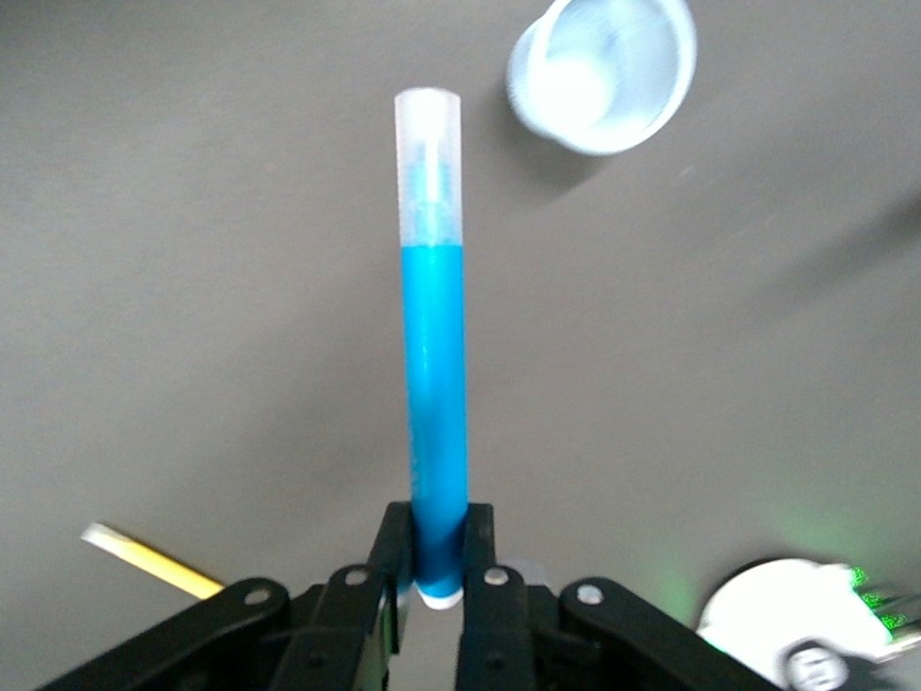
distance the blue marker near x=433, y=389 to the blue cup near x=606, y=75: 13 inches.
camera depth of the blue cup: 15 inches.
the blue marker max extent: 5 inches.
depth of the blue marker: 5 inches.
